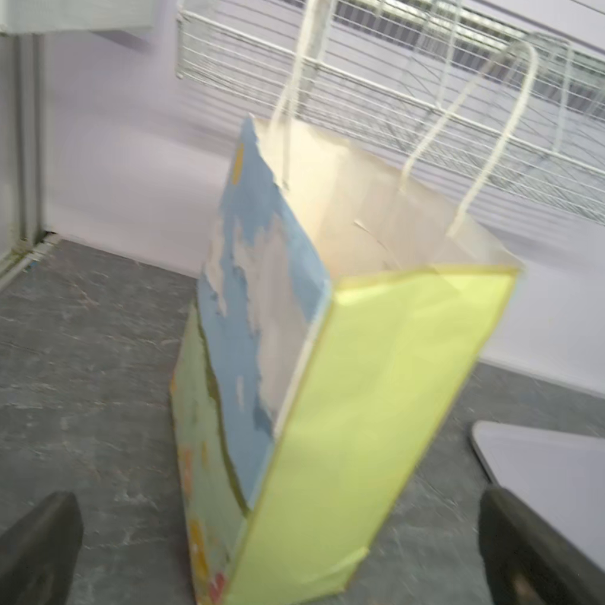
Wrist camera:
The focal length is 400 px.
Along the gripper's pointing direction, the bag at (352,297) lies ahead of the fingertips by 57 mm.
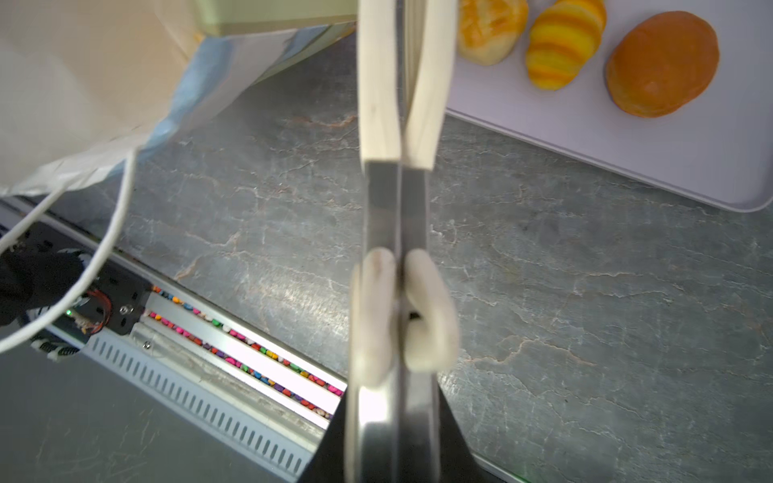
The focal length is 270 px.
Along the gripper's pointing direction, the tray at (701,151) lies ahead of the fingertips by 238 mm.
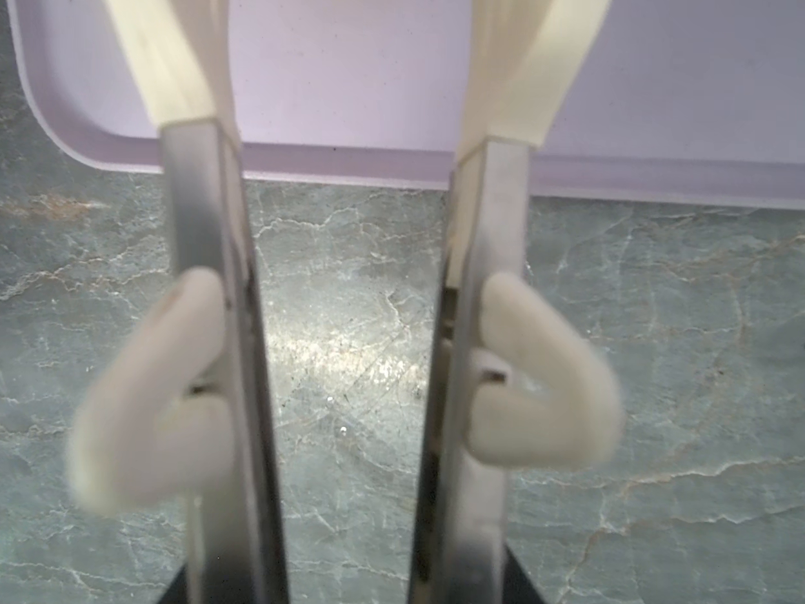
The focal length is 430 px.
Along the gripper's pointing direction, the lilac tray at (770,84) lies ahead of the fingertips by 74 mm.
